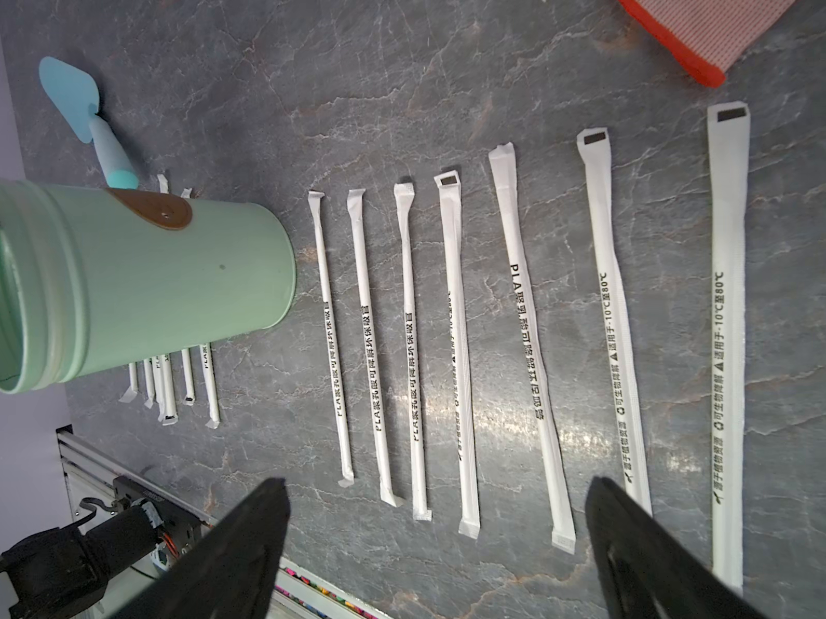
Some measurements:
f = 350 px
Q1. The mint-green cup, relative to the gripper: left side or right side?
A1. The answer is left.

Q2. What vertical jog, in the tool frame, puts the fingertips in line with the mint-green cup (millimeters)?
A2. Offset is 13 mm up.

